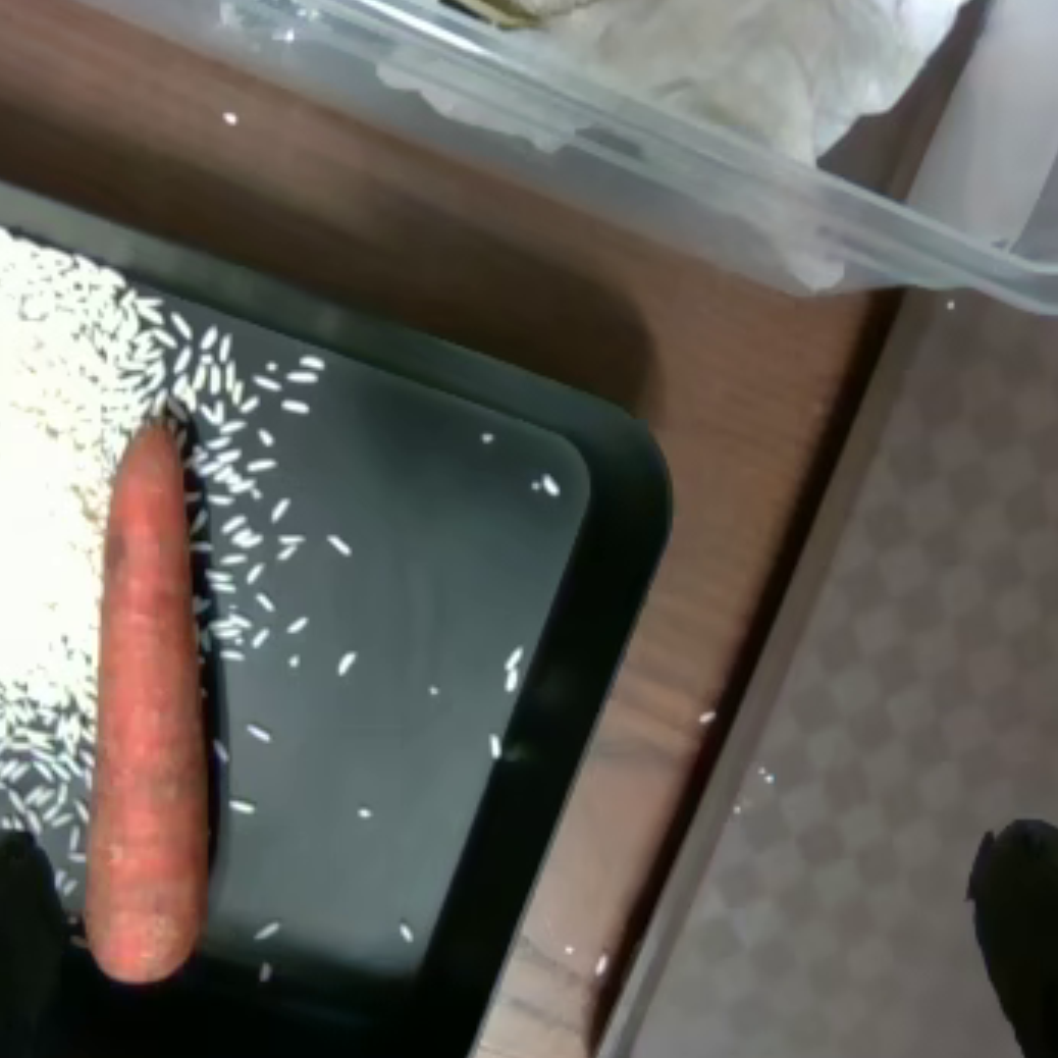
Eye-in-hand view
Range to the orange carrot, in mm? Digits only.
228

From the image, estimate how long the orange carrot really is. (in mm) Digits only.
128

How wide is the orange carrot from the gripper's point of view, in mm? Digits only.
22

